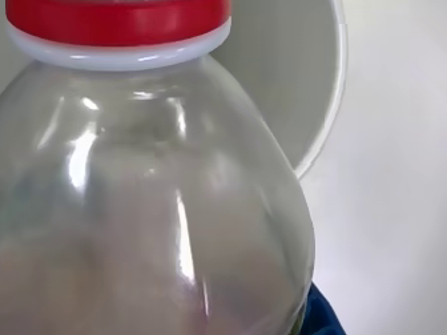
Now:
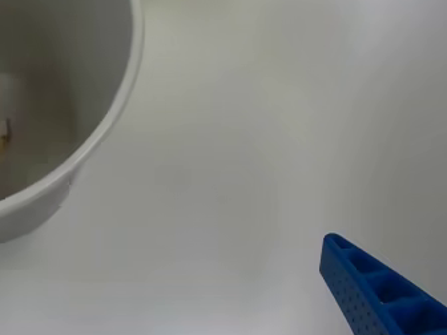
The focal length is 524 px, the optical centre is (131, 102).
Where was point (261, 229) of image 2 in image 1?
[387, 192]
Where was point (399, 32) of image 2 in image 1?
out of view
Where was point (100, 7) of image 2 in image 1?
[288, 12]
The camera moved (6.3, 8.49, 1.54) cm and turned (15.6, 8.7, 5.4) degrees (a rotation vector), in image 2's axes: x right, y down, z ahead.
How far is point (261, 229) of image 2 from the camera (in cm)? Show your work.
In image 1: (387, 192)
Lens distortion: small
With the camera's turn undone = (387, 192) rotated by (-15.6, -8.7, -5.4) degrees = (324, 317)
Disparity in y = 317 - 229 = 88 px
Pixels from centre = 317 - 102 = 215 px
Depth = (focal length * move down - pixels from centre * move ahead) / disparity = (524 * 8.49 - 215 * 1.54) / 88 = (4448.76 - 331.1) / 88 = 4117.66 / 88 = 46.8 cm
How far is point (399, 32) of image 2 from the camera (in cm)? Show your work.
In image 1: out of view, so can't triangulate
Estimated depth ~ 57.2 cm
